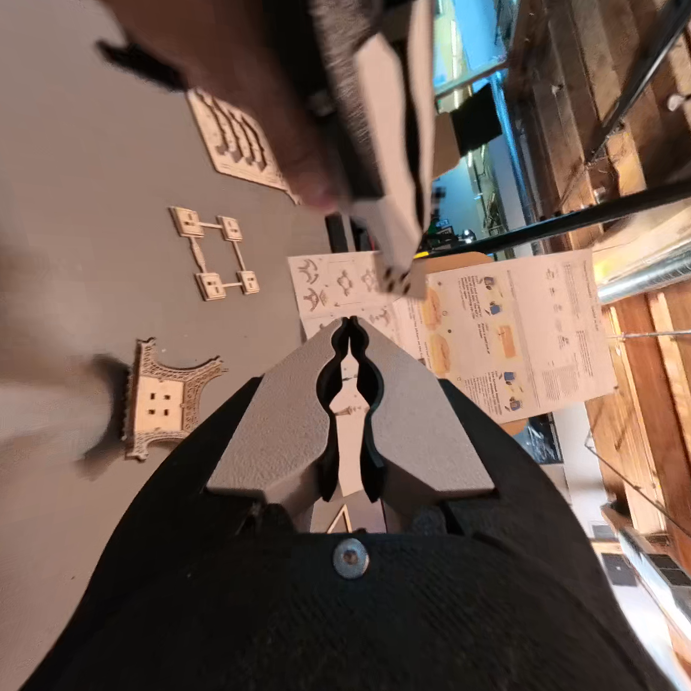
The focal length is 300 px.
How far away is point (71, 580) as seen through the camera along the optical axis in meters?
0.158

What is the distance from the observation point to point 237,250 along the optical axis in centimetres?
33.7

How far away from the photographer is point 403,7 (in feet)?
0.338

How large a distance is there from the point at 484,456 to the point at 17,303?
0.754ft

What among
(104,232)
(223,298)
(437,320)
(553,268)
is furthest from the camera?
(553,268)

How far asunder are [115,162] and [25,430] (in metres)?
0.194

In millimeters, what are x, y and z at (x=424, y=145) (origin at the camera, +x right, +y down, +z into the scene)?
(35, -86, 131)

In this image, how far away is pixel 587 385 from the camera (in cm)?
57.7

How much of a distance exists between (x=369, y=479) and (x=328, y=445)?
1.4 cm

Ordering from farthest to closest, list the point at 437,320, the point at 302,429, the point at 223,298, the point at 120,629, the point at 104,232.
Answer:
the point at 437,320 > the point at 223,298 > the point at 104,232 > the point at 302,429 > the point at 120,629

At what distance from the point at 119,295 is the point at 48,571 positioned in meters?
0.158

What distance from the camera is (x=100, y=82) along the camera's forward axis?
0.232 m

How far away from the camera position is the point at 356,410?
1.426ft

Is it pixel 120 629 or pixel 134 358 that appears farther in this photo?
pixel 134 358

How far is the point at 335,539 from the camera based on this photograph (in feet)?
0.170

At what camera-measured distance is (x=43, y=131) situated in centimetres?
19.1

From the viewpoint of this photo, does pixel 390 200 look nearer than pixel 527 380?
Yes

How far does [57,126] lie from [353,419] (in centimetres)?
39.2

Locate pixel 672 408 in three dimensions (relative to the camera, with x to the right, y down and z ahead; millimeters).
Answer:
(4733, 915, 4273)

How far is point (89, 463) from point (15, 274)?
4.34 inches

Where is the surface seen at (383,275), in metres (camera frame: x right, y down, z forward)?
(0.023, -0.042, 0.184)

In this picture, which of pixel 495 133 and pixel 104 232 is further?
pixel 495 133

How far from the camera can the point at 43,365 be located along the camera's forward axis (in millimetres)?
167
